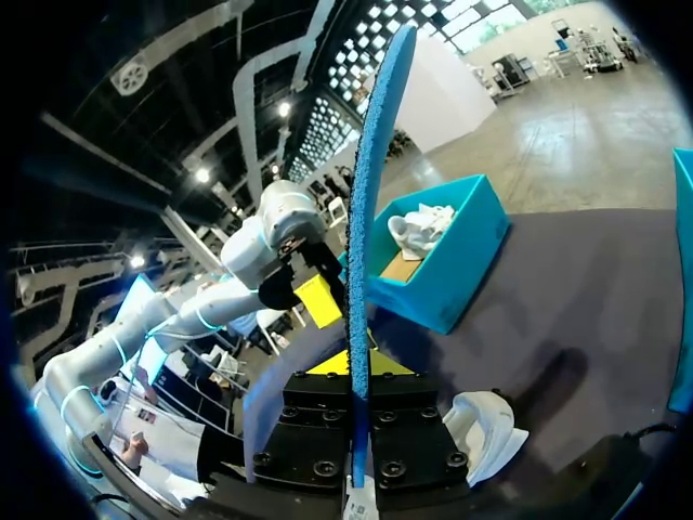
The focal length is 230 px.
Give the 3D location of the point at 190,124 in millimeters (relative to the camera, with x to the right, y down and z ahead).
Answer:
(-4147, -3443, 3497)

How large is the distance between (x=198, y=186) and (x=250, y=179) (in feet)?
6.01

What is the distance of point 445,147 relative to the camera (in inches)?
181.67

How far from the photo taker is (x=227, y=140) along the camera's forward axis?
5087 mm

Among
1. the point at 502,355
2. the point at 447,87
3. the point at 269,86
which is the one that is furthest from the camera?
the point at 269,86

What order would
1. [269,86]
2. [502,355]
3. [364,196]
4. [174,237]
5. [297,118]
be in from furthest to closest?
[297,118] > [174,237] > [269,86] > [502,355] > [364,196]

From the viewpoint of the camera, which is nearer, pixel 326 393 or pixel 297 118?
pixel 326 393

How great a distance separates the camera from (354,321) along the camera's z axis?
0.08m

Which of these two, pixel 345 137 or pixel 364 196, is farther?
pixel 345 137

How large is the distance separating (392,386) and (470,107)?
5.98 metres

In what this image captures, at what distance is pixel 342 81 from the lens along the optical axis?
5.32m

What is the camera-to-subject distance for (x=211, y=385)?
8.625 ft

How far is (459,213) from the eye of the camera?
35.6 centimetres

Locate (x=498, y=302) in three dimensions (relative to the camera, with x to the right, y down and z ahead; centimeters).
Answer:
(23.3, 6.2, 33.5)

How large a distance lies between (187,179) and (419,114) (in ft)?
21.70

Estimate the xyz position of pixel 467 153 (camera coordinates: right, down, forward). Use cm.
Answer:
(187.8, -201.7, 338.9)

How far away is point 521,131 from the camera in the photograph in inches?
97.48

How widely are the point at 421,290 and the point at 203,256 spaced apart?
22.871 ft

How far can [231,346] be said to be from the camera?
13.817ft

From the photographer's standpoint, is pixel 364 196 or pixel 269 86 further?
pixel 269 86

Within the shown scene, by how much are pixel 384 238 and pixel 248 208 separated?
746.9cm

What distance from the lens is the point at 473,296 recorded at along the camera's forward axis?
1.276 feet

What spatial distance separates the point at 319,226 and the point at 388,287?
0.15m
